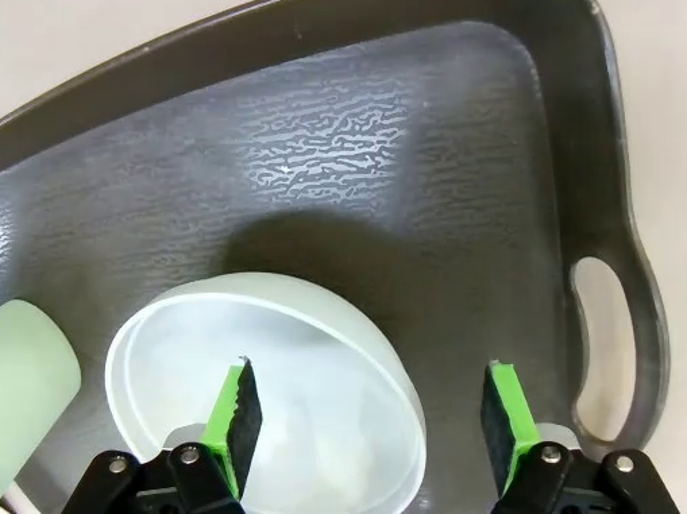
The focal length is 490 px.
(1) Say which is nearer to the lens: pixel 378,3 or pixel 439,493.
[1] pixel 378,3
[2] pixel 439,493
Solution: 1
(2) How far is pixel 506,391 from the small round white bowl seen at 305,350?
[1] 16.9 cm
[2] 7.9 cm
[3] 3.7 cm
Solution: 2
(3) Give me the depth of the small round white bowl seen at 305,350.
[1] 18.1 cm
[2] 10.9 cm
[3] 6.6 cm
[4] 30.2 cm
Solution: 1
